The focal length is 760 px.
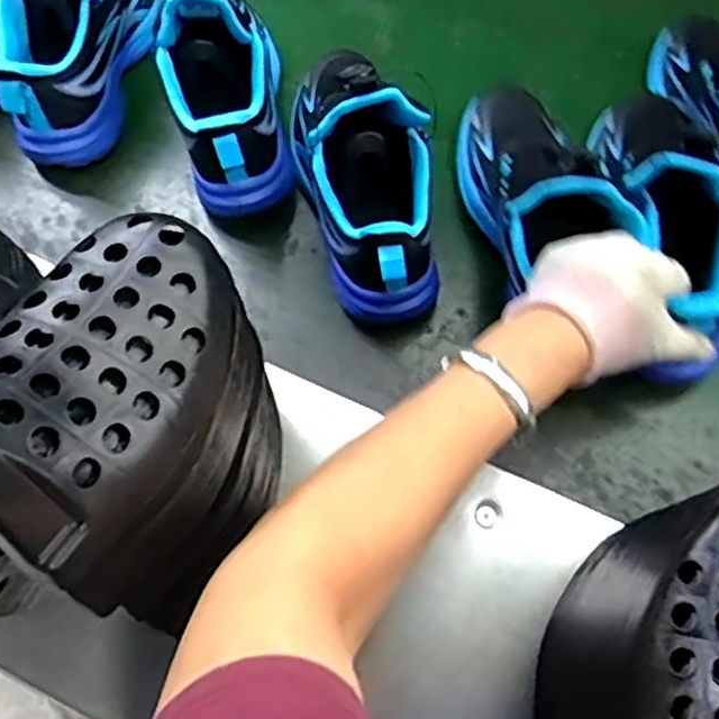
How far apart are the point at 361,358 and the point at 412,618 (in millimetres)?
181

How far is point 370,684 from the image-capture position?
0.461m

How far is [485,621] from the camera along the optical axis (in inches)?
18.89

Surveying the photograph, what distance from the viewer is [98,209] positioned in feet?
2.033

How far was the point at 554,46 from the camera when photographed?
0.660m

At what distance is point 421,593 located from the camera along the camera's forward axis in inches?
19.05

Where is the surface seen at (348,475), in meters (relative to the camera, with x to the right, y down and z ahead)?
(-0.004, 0.049, 0.331)

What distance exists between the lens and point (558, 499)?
1.655ft

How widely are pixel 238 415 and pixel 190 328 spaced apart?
2.58 inches

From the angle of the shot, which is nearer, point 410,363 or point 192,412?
point 192,412

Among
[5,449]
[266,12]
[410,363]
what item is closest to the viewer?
[5,449]

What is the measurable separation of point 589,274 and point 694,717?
0.233m

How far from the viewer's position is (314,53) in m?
0.709

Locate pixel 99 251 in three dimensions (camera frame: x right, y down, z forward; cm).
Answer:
(-11.2, -4.7, 33.4)

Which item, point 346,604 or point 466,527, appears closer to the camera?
point 346,604

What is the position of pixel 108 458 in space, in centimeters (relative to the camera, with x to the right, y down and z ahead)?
(-9.7, 3.8, 30.4)

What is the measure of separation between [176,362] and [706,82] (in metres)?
0.472

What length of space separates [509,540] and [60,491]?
298 millimetres

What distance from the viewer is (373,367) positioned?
0.558m

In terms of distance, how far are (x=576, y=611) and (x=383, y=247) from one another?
0.809ft

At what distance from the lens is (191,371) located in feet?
1.084

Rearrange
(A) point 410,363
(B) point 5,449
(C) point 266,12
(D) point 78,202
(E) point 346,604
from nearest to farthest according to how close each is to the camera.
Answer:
(B) point 5,449 < (E) point 346,604 < (A) point 410,363 < (D) point 78,202 < (C) point 266,12

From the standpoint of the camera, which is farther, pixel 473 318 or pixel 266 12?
pixel 266 12
